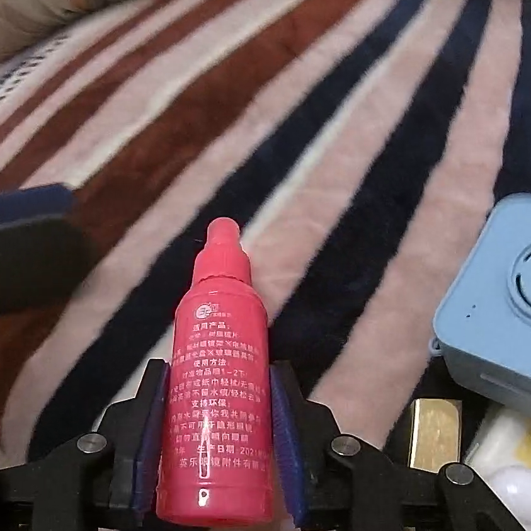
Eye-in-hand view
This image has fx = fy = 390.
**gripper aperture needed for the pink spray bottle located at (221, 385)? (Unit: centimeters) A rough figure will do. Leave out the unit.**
3

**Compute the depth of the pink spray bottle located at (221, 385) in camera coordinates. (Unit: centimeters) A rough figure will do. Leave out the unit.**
11

